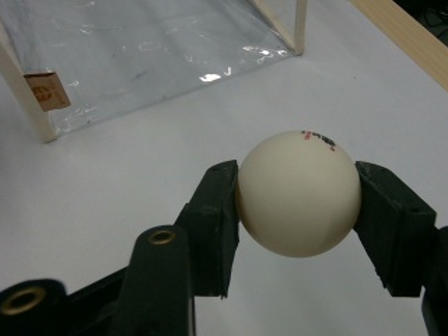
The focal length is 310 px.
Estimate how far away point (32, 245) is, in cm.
19.5
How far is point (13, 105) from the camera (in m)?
0.245
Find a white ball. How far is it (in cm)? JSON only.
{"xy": [297, 192], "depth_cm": 8.0}
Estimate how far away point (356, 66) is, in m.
0.328
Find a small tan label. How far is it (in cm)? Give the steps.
Pixel: (44, 90)
Endpoints: (35, 96), (60, 84)
Apparent size = √((60 − 35)² + (96 − 84)²) = 28 px
Actual size ≈ 1.9 cm
Depth = focal length × actual size / apparent size = 310 × 1.9 / 28 = 21.0 cm
